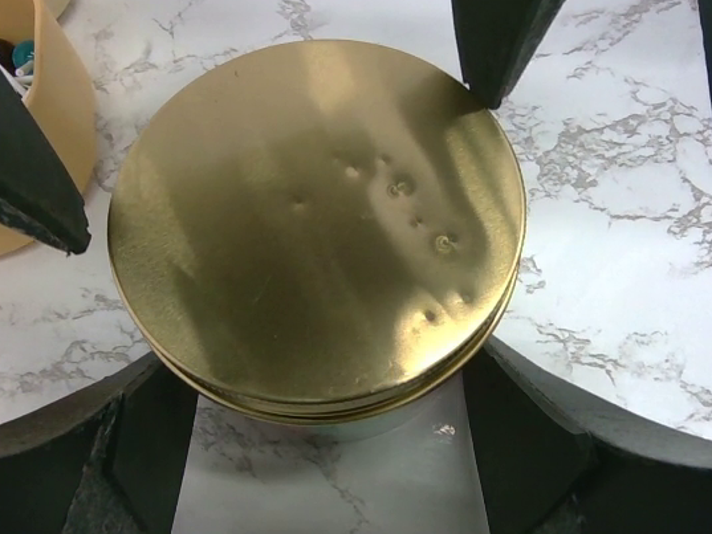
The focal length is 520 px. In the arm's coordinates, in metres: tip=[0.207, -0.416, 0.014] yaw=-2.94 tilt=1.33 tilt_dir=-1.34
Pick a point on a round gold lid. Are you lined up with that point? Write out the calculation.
Round gold lid: pixel (317, 213)
Where the gripper would land if lowered vertically: (332, 343)
Error right in the picture ≈ 0.005 m, after correcting for the viewing angle (in raw pixels, the point is left of the landing spot)
Error up in the picture ≈ 0.006 m
Picture right, in the arm's axes = (cos(yaw), sin(yaw)) = (cos(-2.94), sin(-2.94)) = (-0.980, -0.200)
Picture up, in the arm's axes = (-sin(yaw), cos(yaw)) = (0.200, -0.980)
Move = error right * picture right + error up * picture up = 0.005 * (-0.980, -0.200) + 0.006 * (0.200, -0.980) = (-0.004, -0.007) m
Target = tip + move = (0.207, -0.416) + (-0.004, -0.007) = (0.203, -0.423) m
Distance to move = sqrt((-0.004)^2 + (-0.007)^2) = 0.008 m
Lined up (within 0.02 m)? 0.008 < 0.02, so yes
